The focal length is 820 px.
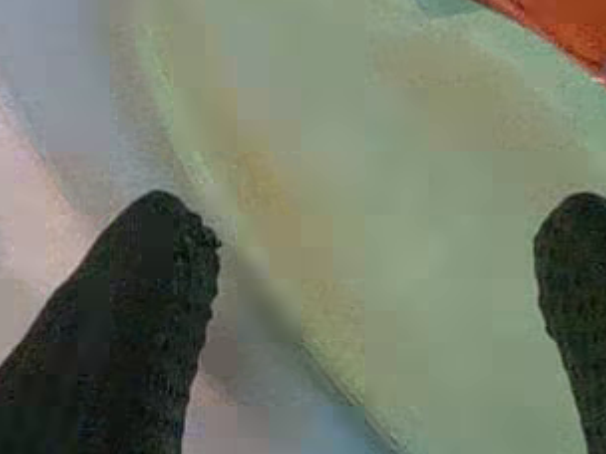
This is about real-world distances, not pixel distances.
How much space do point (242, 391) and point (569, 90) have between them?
19.6 cm

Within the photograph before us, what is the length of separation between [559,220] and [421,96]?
15.0cm

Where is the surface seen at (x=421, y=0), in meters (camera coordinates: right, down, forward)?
(0.041, -0.078, 0.276)

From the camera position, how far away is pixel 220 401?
142 millimetres

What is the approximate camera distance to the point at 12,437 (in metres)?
0.065

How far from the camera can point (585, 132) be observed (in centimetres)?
28.0

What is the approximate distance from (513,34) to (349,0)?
0.073 meters

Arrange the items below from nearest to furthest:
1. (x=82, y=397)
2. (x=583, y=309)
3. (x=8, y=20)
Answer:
1. (x=82, y=397)
2. (x=583, y=309)
3. (x=8, y=20)

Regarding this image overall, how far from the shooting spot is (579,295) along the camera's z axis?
0.091 m

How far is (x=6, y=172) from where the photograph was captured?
0.142 metres

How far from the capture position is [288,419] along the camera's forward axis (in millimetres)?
144

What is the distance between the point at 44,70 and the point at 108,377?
0.108 meters

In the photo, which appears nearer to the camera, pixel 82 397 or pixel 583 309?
pixel 82 397

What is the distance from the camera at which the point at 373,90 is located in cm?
23.1

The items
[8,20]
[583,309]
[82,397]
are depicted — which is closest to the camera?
[82,397]

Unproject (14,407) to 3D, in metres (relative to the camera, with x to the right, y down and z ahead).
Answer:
(-0.024, 0.015, 0.068)

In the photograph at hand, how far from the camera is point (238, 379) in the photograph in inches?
5.73

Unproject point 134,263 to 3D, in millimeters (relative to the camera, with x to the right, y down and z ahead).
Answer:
(-18, 4, 85)

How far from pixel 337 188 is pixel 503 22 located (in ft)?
0.450

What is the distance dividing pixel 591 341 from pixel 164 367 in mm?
45

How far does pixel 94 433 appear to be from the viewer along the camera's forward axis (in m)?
0.066

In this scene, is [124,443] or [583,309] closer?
[124,443]
